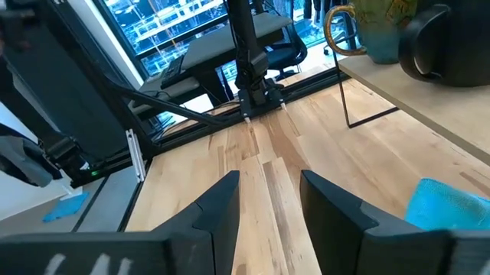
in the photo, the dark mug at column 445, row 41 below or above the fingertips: Above.
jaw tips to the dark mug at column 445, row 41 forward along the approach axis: 6.2 in.
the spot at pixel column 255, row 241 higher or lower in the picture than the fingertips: Lower.
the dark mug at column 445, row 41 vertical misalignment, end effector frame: Up: 2.3 in.
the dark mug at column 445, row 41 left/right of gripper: Right.
